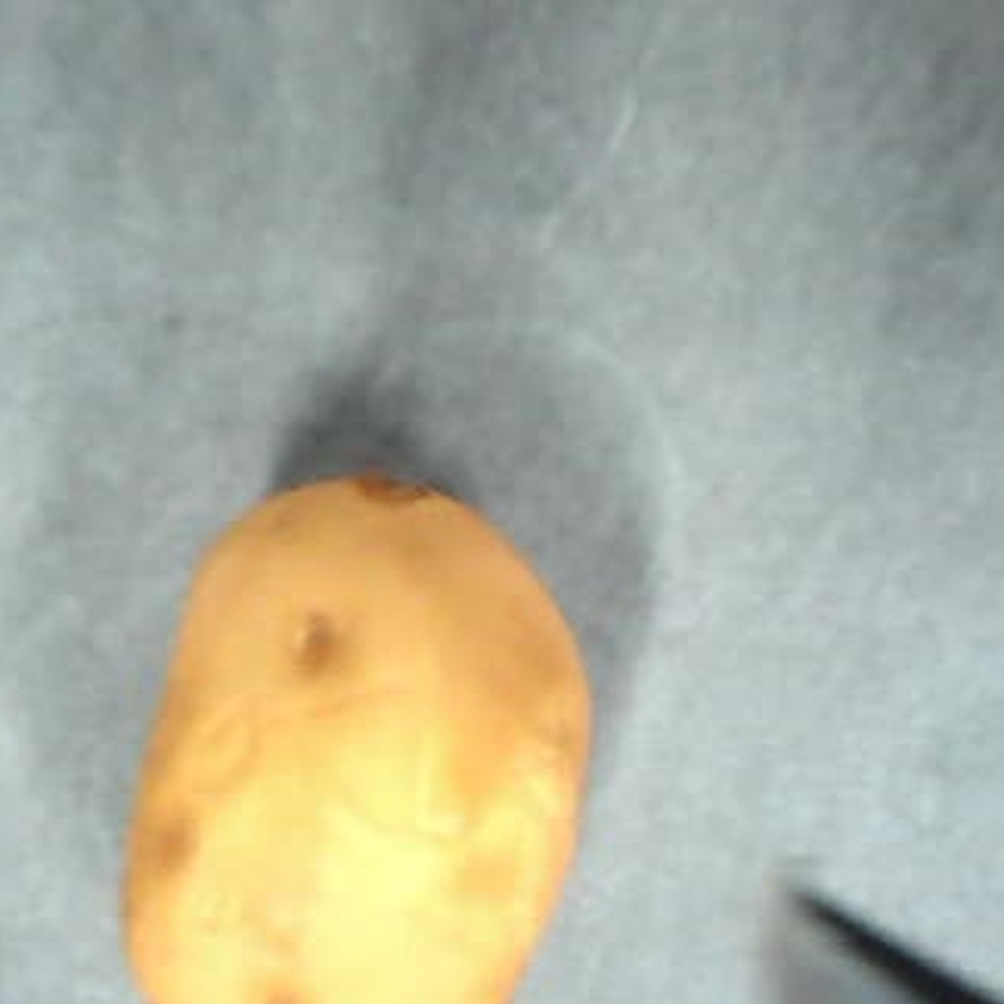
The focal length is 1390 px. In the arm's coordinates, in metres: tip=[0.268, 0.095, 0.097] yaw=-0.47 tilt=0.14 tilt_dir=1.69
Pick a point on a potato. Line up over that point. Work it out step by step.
Potato: at (354, 822)
Spot straight below the gripper: (410, 788)
Error right in the picture ≈ -0.006 m
Error up in the picture ≈ -0.003 m
Picture right, in the arm's axes = (cos(yaw), sin(yaw)) = (cos(-0.47), sin(-0.47)) = (0.892, -0.453)
Picture up, in the arm's axes = (-sin(yaw), cos(yaw)) = (0.453, 0.892)
Move = error right · picture right + error up · picture up = -0.006 · (0.892, -0.453) + (-0.003) · (0.453, 0.892) = (-0.007, 0.000) m
Target = tip + move = (0.268, 0.095) + (-0.007, 0.000) = (0.261, 0.095) m
Length of the move = √((-0.007)² + 0.000²) = 0.007 m
Lined up already (within 0.02 m)? 0.007 < 0.02, so yes
